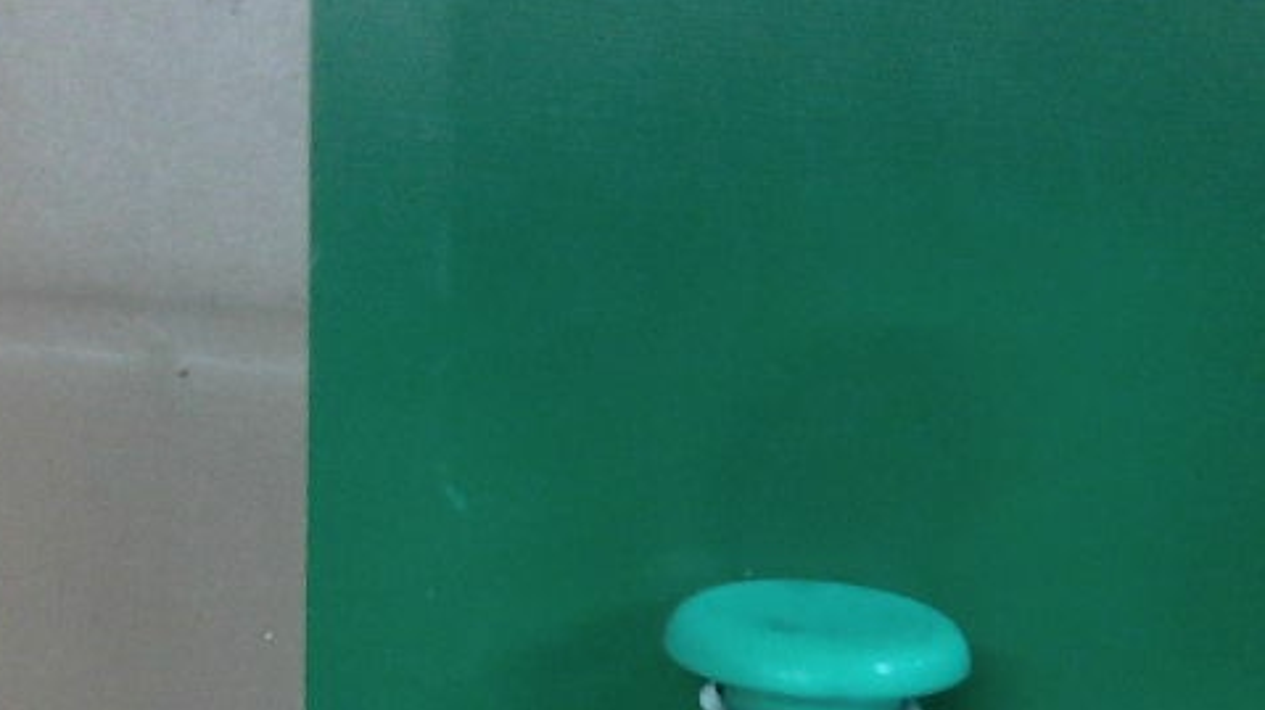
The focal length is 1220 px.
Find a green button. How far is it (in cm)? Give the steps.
Pixel: (806, 655)
Opposite edges: (674, 658), (967, 658)
Size in pixels = 967 - 674 = 293 px
True size: about 3.8 cm
Depth = focal length * true size / size in pixels = 1220 * 3.8 / 293 = 15.8 cm
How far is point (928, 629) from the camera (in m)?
0.16
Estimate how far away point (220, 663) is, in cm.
24.0
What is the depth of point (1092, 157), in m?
0.16
